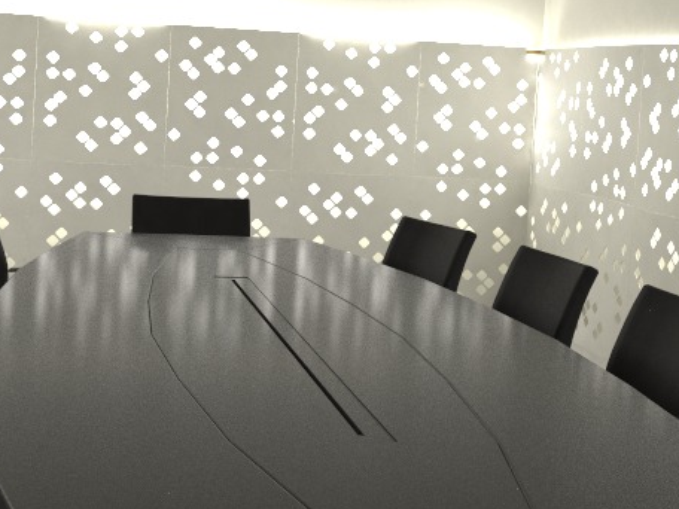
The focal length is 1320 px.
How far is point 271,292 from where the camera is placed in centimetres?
329

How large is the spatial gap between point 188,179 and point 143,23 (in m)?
0.75

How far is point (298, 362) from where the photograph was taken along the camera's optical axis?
256cm

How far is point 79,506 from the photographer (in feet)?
5.32

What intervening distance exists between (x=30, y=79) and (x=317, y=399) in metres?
4.04

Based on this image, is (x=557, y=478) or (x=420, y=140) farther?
(x=420, y=140)

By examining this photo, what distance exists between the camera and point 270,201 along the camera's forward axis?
6.21 m

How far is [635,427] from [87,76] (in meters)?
4.27

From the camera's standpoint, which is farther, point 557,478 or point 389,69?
point 389,69

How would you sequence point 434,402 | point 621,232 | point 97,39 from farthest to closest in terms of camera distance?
point 97,39 > point 621,232 > point 434,402

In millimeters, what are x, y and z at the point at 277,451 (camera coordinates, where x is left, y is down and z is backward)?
(87, 277, -1904)

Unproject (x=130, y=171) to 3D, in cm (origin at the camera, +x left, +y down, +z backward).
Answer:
(96, -38, -603)

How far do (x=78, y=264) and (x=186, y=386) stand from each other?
1400 millimetres

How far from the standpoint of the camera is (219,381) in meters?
2.31

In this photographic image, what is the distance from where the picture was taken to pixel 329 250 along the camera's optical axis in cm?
416

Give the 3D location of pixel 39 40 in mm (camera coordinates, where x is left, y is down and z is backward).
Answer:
(1349, -959, -5885)

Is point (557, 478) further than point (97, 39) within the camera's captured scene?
No

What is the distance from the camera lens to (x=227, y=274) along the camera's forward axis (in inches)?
140

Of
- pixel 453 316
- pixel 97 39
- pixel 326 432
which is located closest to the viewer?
pixel 326 432

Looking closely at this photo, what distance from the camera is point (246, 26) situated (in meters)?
6.21

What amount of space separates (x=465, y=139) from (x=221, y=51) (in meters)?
1.25

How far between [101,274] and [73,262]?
0.21m

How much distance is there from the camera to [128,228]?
20.0ft
